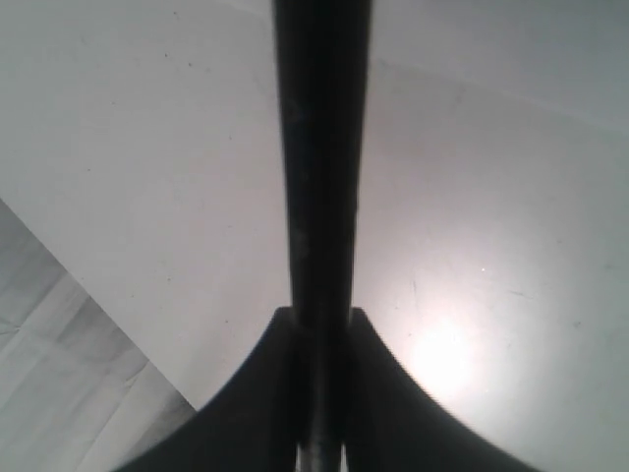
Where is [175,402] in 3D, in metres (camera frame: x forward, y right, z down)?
(0.869, -0.246, 0.336)

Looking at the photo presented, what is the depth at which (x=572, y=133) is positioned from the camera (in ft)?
0.341

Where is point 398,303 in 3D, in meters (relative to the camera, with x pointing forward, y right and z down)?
(0.194, 0.034, 0.036)

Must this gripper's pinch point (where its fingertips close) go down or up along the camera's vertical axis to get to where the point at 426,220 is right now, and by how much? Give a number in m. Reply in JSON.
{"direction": "up", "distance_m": 0.030}

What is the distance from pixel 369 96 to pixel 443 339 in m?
0.118

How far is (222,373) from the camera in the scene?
456 millimetres

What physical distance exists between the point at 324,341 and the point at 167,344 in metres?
0.426

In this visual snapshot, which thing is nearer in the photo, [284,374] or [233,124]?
[284,374]

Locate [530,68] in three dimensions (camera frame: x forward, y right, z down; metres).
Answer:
(0.098, 0.043, -0.029)

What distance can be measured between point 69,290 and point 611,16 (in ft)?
1.882

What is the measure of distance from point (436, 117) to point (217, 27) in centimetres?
6.3

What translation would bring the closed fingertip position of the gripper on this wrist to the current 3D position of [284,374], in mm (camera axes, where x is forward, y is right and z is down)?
(-35, -7, -4)

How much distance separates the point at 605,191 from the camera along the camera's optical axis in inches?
4.35

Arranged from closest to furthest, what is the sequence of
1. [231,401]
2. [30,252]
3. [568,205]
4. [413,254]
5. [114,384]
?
[231,401] < [568,205] < [413,254] < [30,252] < [114,384]

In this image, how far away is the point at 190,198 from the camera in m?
0.213

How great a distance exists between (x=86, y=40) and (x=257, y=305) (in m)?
0.162

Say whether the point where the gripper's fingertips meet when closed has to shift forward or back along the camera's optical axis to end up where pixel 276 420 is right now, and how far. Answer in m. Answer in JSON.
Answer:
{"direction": "back", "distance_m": 0.048}

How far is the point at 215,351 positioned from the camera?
40.6 cm

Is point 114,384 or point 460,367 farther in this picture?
point 114,384

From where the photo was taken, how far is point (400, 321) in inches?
8.08

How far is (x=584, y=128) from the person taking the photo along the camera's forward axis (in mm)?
102

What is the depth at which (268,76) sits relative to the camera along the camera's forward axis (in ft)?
0.441

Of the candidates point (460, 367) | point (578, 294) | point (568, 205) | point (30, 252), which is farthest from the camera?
point (30, 252)

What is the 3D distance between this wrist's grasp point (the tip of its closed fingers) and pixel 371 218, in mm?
54

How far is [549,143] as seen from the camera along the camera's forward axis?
10.8cm

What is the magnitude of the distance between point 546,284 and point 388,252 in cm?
5.1

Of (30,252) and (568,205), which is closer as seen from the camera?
(568,205)
